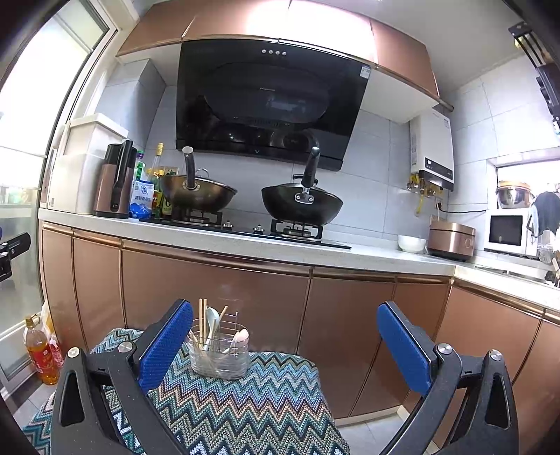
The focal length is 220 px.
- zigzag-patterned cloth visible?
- Yep.
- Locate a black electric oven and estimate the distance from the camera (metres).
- The camera can't see the black electric oven from here.
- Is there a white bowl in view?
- Yep.
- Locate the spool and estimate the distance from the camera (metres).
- I don't see the spool anywhere in the frame.
